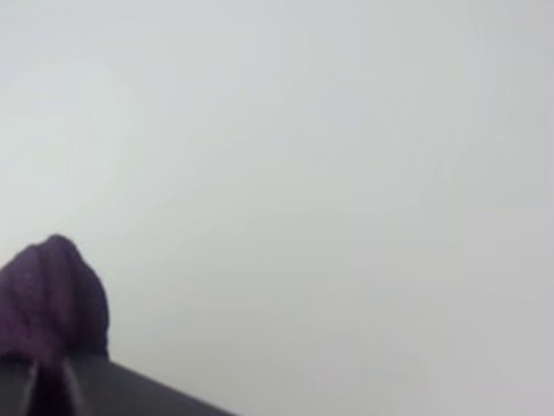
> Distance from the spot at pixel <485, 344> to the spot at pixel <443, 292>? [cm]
7.4
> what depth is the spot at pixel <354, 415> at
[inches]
21.0
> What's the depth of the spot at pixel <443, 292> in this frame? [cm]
52.9
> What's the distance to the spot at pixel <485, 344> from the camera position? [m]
0.538
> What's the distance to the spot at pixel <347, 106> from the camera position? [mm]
510
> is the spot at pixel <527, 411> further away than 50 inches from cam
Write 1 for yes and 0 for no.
0
